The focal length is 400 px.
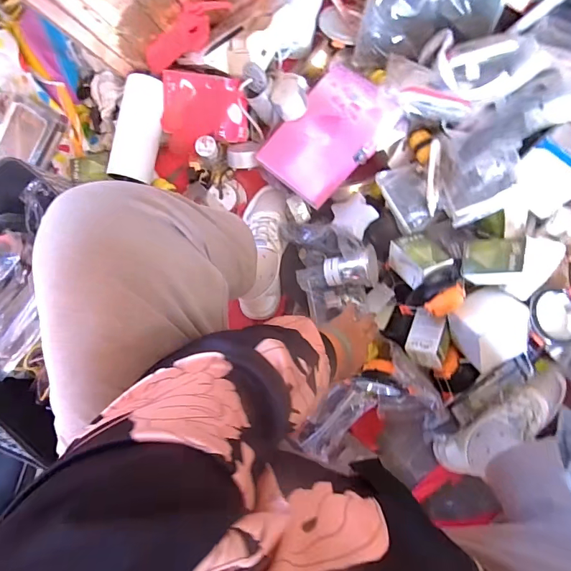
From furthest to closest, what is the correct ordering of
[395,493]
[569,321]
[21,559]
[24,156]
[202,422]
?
[24,156] → [569,321] → [395,493] → [202,422] → [21,559]

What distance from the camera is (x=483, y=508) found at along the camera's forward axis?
0.722m

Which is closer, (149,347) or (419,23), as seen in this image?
(149,347)

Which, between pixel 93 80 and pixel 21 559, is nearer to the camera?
pixel 21 559

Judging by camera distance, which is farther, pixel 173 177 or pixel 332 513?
pixel 173 177

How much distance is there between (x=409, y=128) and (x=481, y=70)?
120mm

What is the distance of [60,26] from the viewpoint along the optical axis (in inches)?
20.39

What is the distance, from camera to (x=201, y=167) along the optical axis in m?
0.772

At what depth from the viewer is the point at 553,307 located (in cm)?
66.9

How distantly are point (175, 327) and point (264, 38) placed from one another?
1.778ft

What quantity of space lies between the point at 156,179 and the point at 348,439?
600 mm

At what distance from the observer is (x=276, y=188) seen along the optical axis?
71.9cm

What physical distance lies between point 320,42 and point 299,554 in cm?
76.7

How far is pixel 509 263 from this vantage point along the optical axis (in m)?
0.576

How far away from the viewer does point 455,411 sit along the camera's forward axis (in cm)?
68.5

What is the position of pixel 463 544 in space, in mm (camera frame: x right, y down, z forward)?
(170, 252, 403)

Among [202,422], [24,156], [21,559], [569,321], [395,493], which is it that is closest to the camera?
[21,559]

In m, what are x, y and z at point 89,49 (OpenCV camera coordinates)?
(-0.302, -0.357, 0.600)

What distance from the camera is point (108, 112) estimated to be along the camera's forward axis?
736 mm

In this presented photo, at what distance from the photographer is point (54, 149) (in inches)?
29.36

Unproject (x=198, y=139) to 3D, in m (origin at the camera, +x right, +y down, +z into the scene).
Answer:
(-0.158, -0.255, 0.705)

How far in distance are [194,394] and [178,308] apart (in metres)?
0.115

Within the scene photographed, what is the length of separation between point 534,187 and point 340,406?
1.457ft
